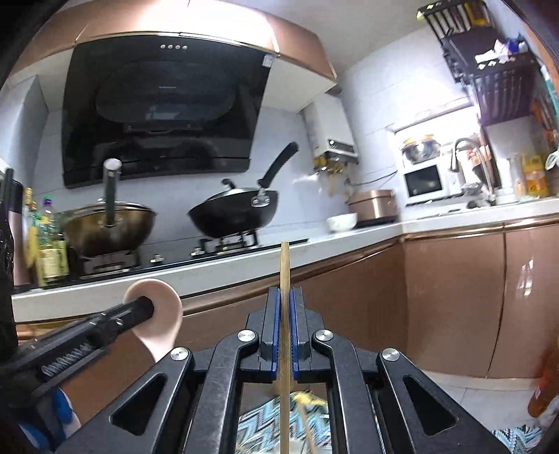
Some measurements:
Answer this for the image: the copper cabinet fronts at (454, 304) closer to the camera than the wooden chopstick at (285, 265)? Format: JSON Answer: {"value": false}
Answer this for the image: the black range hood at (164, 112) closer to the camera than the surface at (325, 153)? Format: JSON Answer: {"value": true}
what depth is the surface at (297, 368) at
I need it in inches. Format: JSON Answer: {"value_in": 3}
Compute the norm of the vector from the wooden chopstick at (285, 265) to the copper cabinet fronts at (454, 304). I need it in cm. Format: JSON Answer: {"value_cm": 87}
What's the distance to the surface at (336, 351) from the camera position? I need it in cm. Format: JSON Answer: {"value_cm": 7}
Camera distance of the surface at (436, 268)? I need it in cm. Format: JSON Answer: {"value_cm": 69}
